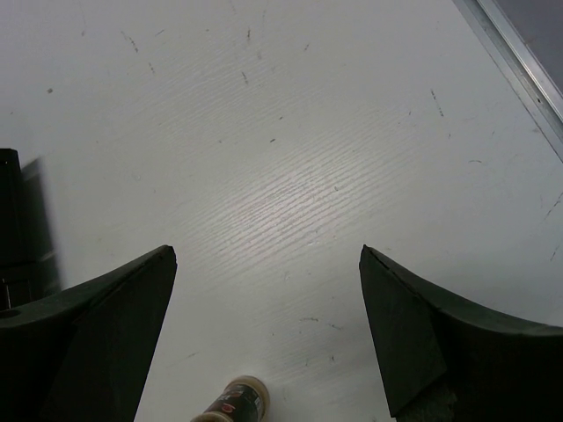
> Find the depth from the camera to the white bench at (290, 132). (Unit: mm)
It's 310 millimeters away.
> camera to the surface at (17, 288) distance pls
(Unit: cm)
31.7 centimeters.
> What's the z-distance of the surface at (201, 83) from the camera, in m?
Somewhere near 0.335 meters.
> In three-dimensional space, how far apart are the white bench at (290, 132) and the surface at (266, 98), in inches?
1.6 inches or so.
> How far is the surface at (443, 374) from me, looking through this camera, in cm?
I'd estimate 7.3 centimeters.
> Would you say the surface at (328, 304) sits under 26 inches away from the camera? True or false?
True
